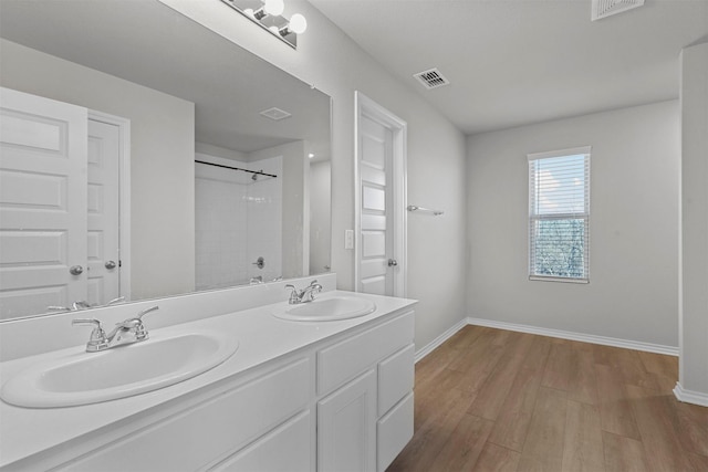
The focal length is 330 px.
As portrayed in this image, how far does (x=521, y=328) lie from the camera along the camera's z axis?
3.90m

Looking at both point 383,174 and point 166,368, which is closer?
point 166,368

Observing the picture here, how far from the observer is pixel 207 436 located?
30.3 inches

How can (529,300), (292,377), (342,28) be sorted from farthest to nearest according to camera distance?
(529,300)
(342,28)
(292,377)

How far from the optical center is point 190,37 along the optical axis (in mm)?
1331

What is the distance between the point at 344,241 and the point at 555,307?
291 centimetres

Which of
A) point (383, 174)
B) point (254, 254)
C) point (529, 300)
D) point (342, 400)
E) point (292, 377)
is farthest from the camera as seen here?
point (529, 300)

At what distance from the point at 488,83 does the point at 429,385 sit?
252 centimetres

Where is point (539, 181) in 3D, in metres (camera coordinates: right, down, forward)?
(2.12, -0.62, 3.80)

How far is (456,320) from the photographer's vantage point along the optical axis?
394 cm

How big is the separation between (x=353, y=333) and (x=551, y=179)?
11.4ft

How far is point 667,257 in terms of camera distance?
3.17m

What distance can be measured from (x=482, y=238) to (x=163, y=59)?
3795 mm

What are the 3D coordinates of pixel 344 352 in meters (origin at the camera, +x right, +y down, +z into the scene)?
(-0.03, 0.43, 1.22)

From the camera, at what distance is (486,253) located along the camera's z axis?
13.6ft

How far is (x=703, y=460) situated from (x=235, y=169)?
2.77 m

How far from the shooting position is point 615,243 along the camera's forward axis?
340 cm

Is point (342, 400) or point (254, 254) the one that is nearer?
point (342, 400)

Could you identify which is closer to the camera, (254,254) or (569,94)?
(254,254)

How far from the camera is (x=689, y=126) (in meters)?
2.29

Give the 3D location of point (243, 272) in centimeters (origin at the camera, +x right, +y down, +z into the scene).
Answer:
(-52, 17, 156)

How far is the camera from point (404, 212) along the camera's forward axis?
9.11 ft

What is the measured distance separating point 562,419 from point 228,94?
8.71 ft
